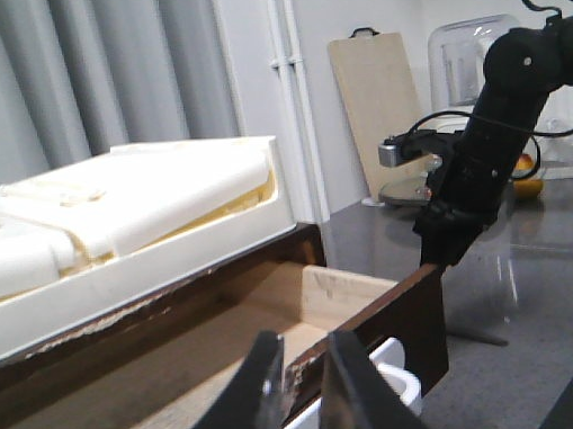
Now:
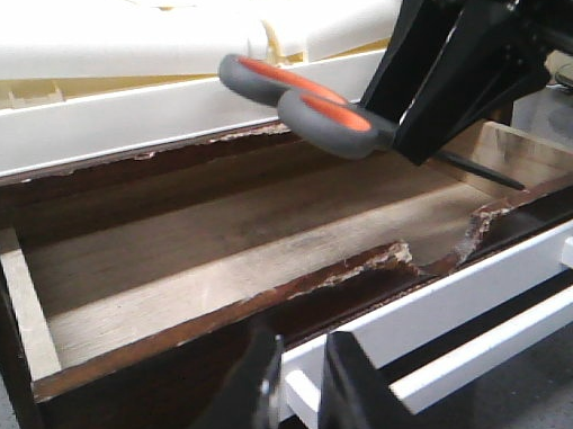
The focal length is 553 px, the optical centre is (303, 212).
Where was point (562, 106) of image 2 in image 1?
[391, 220]
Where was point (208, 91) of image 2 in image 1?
[18, 309]
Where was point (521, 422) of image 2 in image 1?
out of view
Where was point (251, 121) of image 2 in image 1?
[71, 324]
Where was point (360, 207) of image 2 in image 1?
[208, 372]
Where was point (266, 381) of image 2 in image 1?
on the gripper
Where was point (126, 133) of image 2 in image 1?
out of view
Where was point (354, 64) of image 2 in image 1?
[166, 248]
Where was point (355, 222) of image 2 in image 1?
[203, 390]
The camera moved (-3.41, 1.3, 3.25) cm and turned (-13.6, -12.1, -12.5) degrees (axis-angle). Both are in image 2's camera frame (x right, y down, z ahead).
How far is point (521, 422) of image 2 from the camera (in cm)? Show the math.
In image 1: out of view, so can't triangulate
Estimated depth ≈ 37.4 cm
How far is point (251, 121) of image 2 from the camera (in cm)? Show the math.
In image 1: (71, 324)
Lens distortion: small
Corrected for the turn = (71, 324) rotated by (13.6, 12.1, 12.5) degrees = (197, 152)
Shift in x = 197 - 251 = -54 px
Pixels from centre = 197 - 303 = -106 px
Depth = (focal length · move right - pixels from centre · move ahead) / shift = (553 · (-3.41) - (-106) · 3.25) / (-54) = (-1885.73 - (-344.5)) / (-54) = -1541.23 / (-54) = 28.5 cm
